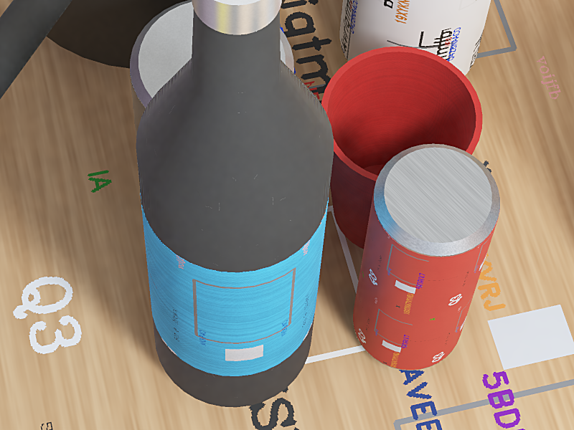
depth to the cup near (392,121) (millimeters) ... 811
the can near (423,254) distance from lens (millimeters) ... 678
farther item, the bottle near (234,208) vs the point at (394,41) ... point at (394,41)
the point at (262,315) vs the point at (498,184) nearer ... point at (262,315)
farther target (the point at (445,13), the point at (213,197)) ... point at (445,13)
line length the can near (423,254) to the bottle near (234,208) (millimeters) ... 104
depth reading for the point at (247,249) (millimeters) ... 632
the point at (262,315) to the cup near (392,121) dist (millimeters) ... 161
